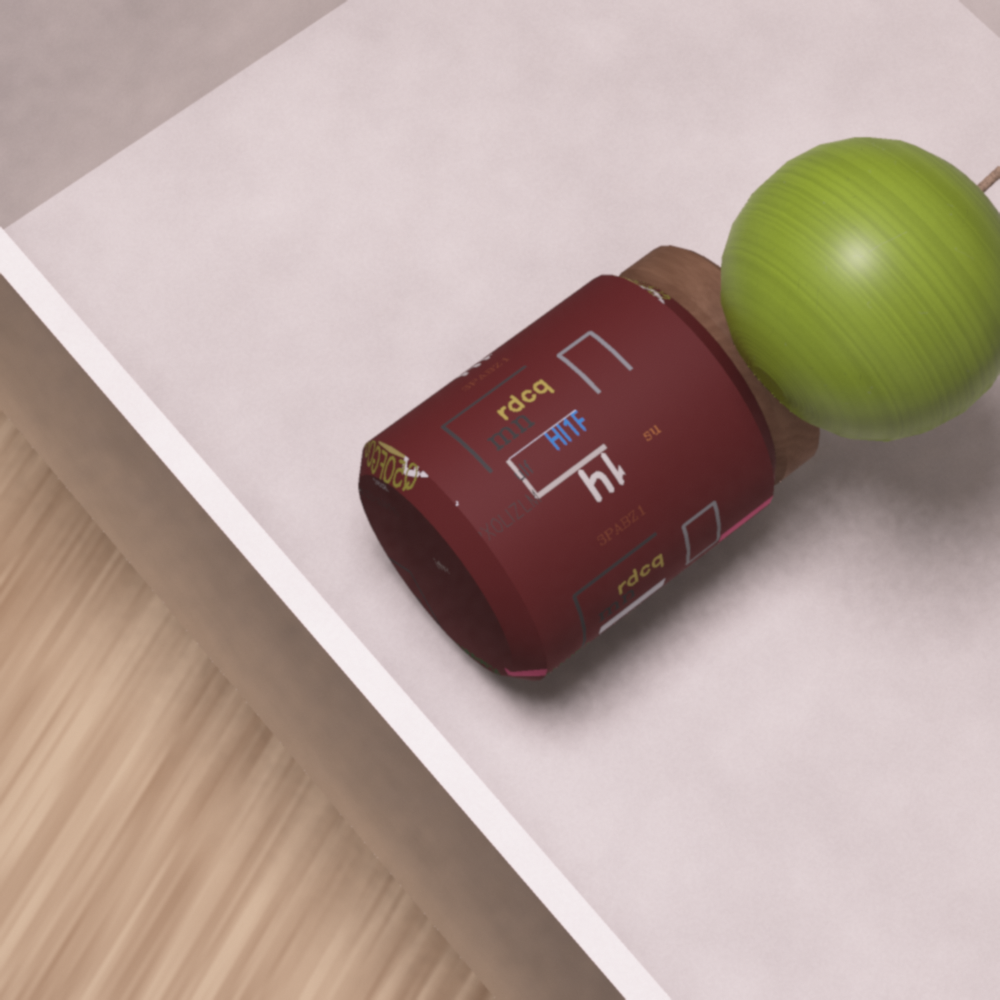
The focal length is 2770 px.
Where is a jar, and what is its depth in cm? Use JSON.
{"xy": [579, 465], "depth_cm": 66.4}
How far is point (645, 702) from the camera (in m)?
0.713
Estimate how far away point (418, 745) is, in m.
0.584
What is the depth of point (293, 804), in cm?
70.6
